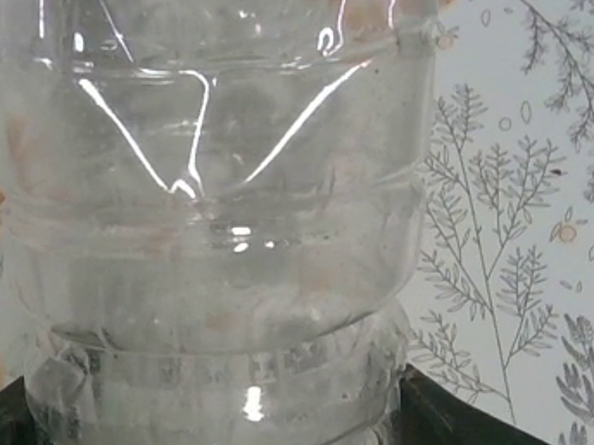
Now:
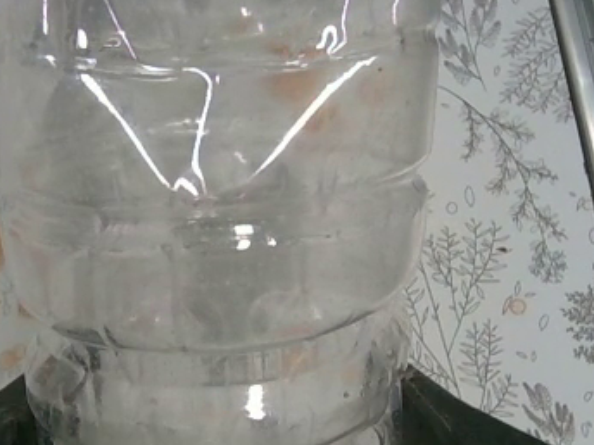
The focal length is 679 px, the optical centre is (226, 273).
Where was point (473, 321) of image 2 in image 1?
[517, 247]
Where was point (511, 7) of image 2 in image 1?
out of view
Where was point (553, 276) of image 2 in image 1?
out of view
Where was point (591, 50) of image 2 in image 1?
out of view
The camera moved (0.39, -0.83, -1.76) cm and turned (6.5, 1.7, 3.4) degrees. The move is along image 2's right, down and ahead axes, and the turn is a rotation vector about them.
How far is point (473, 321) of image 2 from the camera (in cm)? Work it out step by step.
Match in image 1: (517, 247)
Lens distortion: small
Without the rotation = (517, 247) rotated by (-6.5, -1.7, -3.4) degrees = (494, 307)
Shift in x = 494 - 473 = 21 px
Pixels from centre = 494 - 226 = 268 px
Depth = (focal length * move right - pixels from centre * move ahead) / shift = (679 * 0.39 - 268 * (-1.76)) / 21 = (264.81 - (-471.68)) / 21 = 736.49 / 21 = 35.1 cm
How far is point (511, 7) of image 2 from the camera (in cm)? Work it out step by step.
Match in image 1: out of view, so can't triangulate
Depth ≈ 38.3 cm
